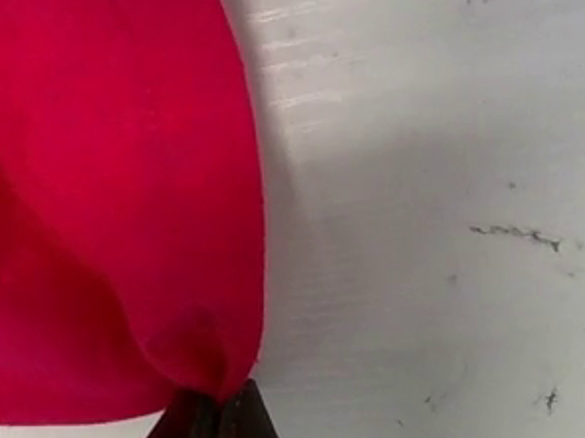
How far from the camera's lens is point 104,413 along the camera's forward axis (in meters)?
0.15

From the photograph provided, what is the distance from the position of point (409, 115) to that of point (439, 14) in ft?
0.05

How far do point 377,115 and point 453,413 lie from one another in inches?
2.40

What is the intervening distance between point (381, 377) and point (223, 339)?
0.03m

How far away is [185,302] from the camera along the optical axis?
0.438 ft

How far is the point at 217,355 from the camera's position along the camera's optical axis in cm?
13.9

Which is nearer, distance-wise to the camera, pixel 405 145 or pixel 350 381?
pixel 405 145

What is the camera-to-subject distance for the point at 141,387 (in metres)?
0.14

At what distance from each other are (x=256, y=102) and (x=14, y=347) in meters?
0.06

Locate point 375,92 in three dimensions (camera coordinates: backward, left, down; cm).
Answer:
(-12.1, -1.2, -1.9)

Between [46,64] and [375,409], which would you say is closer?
[46,64]

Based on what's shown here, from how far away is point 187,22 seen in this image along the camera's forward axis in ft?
0.38

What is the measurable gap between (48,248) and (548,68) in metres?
0.08

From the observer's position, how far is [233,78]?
118mm

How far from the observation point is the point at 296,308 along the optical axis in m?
0.14

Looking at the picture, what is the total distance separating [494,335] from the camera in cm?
13.9

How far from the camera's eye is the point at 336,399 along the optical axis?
147mm

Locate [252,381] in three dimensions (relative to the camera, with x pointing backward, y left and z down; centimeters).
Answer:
(-14.1, 0.7, 3.0)

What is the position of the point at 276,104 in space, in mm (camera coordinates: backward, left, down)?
(-122, 3, -17)

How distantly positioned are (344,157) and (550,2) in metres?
0.04

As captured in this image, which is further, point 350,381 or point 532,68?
point 350,381
